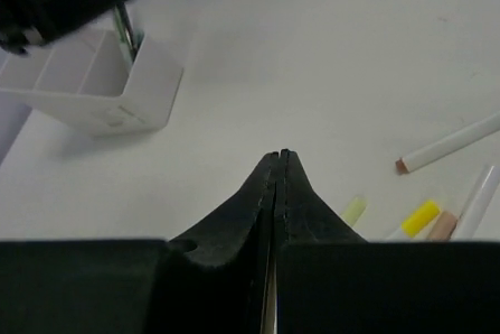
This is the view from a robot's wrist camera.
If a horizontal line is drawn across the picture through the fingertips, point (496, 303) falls below it.
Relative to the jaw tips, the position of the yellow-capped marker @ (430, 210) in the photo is lower.
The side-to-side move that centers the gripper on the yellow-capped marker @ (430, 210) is 10 cm to the right.
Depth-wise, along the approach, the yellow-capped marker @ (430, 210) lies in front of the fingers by 7 cm.
